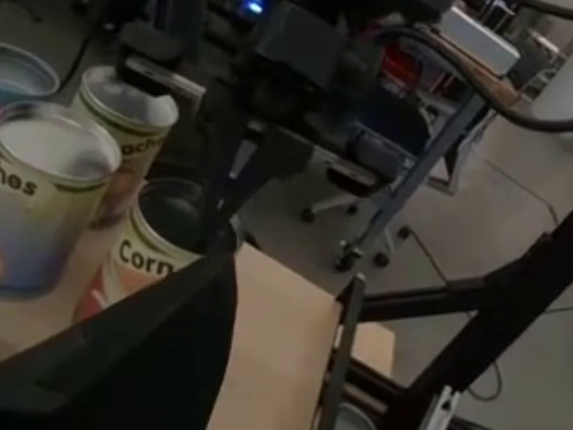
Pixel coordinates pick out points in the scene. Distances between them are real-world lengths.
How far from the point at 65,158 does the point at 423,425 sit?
0.455m

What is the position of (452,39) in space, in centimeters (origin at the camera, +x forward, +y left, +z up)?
(198.8, -57.9, 61.2)

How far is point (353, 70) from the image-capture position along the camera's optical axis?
33.0 centimetres

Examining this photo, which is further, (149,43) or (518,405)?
(518,405)

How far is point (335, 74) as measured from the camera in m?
0.334

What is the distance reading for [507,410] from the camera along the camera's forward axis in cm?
230.9

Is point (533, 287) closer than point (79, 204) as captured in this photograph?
No

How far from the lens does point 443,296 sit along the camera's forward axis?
1.886 ft

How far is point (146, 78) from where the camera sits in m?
0.378

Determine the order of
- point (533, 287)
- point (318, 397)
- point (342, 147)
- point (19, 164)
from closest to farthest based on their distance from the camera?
point (19, 164), point (342, 147), point (318, 397), point (533, 287)

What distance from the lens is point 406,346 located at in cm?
223.3

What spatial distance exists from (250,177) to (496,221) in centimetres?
369.6

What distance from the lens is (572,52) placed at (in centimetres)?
462.3

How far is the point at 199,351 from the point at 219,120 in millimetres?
289

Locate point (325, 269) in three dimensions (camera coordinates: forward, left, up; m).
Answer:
(2.437, -0.168, -0.218)

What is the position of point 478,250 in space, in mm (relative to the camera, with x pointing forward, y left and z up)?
(3288, -1094, -205)

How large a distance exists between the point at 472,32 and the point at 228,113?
1822 mm

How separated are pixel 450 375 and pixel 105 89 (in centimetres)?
43.3

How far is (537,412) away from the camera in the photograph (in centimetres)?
240.1

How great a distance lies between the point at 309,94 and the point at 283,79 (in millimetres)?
18

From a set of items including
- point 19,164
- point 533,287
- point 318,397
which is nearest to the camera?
point 19,164

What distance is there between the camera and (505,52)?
6.413ft

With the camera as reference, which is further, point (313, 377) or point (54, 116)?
point (313, 377)
